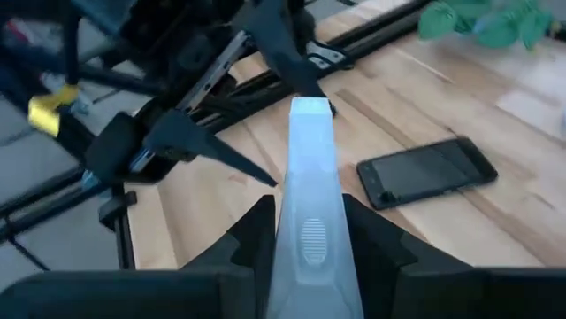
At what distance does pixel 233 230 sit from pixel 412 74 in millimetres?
476

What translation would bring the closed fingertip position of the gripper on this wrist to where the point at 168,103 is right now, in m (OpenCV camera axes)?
(-0.087, -0.056, 0.078)

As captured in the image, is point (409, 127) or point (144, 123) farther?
point (409, 127)

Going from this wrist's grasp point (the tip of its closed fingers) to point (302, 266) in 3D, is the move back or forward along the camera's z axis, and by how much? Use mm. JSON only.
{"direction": "back", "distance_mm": 35}

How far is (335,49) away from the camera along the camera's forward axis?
19.54 inches

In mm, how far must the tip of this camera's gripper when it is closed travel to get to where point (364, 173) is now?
267

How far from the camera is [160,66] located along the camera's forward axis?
18.7 cm

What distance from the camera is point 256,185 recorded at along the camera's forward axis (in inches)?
15.40

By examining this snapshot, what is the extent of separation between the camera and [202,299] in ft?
0.108

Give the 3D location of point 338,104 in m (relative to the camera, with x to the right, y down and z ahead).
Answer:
(0.088, -0.090, 0.457)

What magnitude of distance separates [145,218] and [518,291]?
0.432 meters

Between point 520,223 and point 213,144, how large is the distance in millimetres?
318

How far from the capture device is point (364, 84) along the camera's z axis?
0.472 m

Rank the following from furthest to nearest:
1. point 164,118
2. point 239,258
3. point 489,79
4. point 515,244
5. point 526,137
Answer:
point 489,79
point 526,137
point 515,244
point 164,118
point 239,258

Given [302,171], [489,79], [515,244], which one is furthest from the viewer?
[489,79]

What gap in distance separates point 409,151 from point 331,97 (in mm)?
161

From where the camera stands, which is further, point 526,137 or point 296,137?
point 526,137

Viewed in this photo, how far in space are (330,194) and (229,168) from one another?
0.347 m

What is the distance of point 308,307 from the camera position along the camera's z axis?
2.70 inches

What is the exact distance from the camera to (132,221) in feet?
1.314

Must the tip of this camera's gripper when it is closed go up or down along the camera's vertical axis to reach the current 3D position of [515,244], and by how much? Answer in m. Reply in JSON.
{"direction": "down", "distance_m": 0.065}

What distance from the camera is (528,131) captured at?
1.162ft

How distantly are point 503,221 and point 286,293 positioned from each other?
12.68 inches

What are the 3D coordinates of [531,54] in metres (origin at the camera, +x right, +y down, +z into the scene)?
(0.384, -0.163, 0.434)

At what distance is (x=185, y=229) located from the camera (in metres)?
0.372

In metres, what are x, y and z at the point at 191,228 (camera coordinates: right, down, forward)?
(-0.121, 0.089, 0.372)
